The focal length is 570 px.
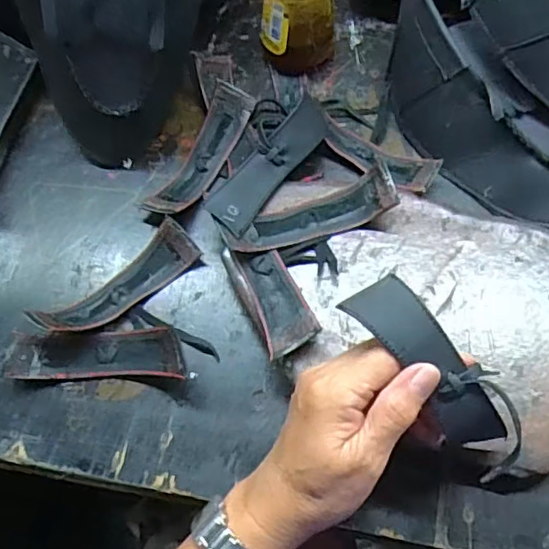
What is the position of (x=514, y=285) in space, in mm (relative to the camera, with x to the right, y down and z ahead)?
(163, 8, 385)

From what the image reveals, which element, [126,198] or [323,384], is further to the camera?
[126,198]

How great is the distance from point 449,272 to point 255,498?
0.198 meters

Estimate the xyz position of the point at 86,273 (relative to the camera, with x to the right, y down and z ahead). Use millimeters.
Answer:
(-139, -1, 421)

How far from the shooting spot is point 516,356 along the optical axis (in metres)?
0.364

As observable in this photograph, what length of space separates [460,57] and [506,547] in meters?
0.327

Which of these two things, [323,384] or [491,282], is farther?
[491,282]

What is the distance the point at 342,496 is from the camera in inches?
11.48

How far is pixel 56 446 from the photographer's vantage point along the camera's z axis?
368 mm

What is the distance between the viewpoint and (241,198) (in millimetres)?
401

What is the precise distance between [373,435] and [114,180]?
29.1 centimetres

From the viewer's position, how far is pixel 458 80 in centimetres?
41.3

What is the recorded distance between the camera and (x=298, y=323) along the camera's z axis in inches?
14.36

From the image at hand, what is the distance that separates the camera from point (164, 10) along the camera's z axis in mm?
383

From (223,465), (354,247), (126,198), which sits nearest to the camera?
(223,465)

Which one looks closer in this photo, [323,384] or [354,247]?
[323,384]

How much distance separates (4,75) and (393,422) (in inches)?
16.73

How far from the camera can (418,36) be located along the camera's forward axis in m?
0.434

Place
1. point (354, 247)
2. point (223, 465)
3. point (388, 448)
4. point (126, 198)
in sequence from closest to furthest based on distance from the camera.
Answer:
point (388, 448) < point (223, 465) < point (354, 247) < point (126, 198)

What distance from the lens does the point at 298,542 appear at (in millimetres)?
303

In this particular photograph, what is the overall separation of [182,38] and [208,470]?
312 millimetres

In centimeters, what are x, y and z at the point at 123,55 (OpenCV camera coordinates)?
(-10.7, -15.5, 40.2)

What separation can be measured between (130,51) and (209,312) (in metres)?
0.193
